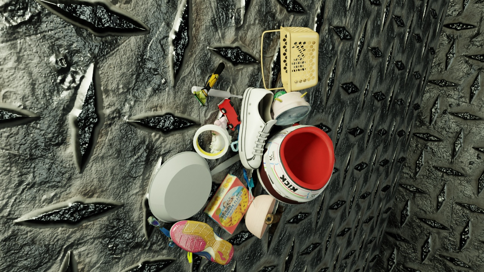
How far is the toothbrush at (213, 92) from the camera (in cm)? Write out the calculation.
Opposite edges: (191, 90), (242, 96)
Physical size across the view ≈ 13.9 cm
Apparent size = sqrt((242 - 191)^2 + (96 - 90)^2) = 51 px
Focal length ≈ 350 px
Depth = focal length * physical size / apparent size = 350 * 13.9 / 51 = 95.4 cm
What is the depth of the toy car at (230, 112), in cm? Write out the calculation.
Opposite edges: (222, 100), (236, 128)
Physical size across the view ≈ 8.8 cm
Apparent size = sqrt((236 - 222)^2 + (128 - 100)^2) = 31 px
Depth = focal length * physical size / apparent size = 350 * 8.8 / 31 = 99.4 cm
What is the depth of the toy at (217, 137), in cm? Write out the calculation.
Opposite edges: (224, 115), (218, 152)
Physical size across the view ≈ 10.3 cm
Apparent size = sqrt((224 - 218)^2 + (152 - 115)^2) = 37 px
Depth = focal length * physical size / apparent size = 350 * 10.3 / 37 = 97.4 cm
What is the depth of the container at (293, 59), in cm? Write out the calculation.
Opposite edges: (289, 26), (289, 92)
Physical size across the view ≈ 20.1 cm
Apparent size = 92 - 26 = 66 px
Depth = focal length * physical size / apparent size = 350 * 20.1 / 66 = 106.6 cm
